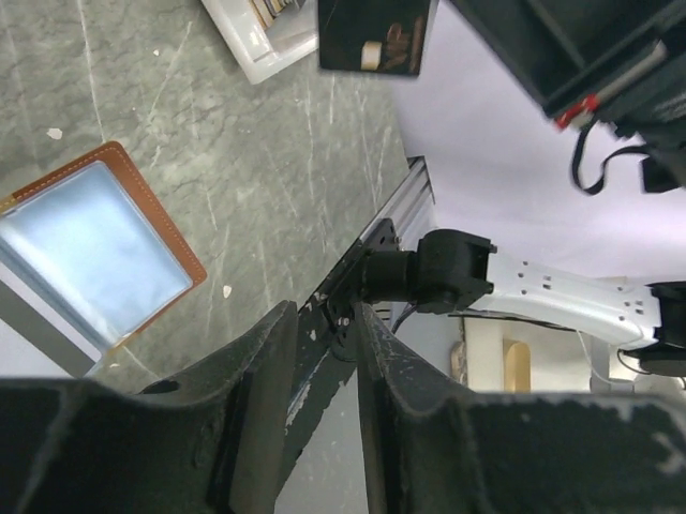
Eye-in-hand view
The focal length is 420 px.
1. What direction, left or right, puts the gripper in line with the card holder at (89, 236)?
left
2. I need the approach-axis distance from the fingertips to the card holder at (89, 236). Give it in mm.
about 71 millimeters
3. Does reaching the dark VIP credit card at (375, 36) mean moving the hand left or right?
right
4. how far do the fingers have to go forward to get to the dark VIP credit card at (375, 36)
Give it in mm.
about 124 millimeters
